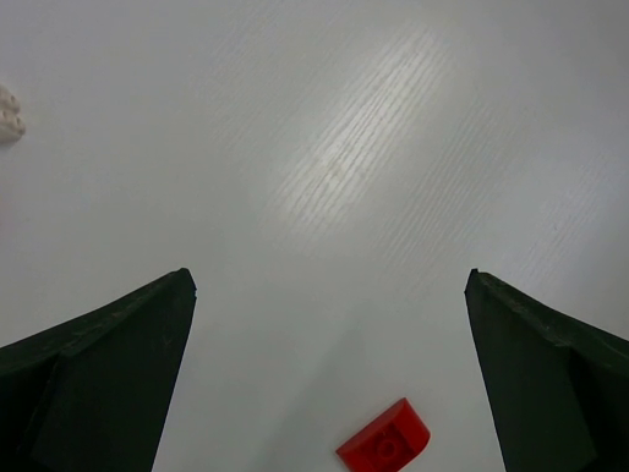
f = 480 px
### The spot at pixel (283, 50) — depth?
360 mm, roughly.

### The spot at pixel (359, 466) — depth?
331 mm, roughly.

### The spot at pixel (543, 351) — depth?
90 mm, roughly.

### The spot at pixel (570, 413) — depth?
79 mm, roughly.

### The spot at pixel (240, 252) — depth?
352 mm, roughly.

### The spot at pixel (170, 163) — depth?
353 mm, roughly.

